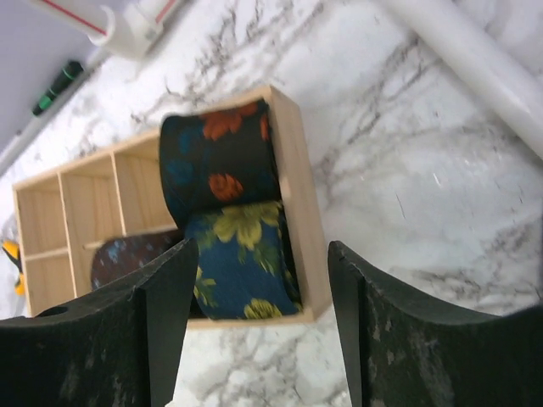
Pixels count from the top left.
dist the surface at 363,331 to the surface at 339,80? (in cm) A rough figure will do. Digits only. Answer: 21
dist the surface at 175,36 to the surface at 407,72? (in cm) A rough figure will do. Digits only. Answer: 22
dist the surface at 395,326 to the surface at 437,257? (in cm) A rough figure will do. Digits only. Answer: 18
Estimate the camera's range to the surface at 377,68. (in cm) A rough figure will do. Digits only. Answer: 24
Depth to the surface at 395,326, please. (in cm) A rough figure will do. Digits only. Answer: 7
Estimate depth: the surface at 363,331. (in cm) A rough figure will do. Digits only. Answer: 9
